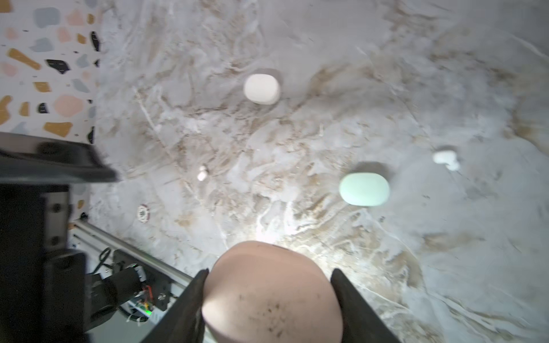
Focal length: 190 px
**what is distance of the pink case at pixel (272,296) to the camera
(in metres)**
0.074 m.

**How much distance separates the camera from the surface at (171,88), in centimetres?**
41.7 cm.

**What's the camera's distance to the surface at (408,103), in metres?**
0.251 m.

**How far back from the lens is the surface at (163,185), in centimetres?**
43.1 cm.

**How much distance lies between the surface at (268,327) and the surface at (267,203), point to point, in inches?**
10.2 in.

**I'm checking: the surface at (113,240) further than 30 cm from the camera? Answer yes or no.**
Yes.

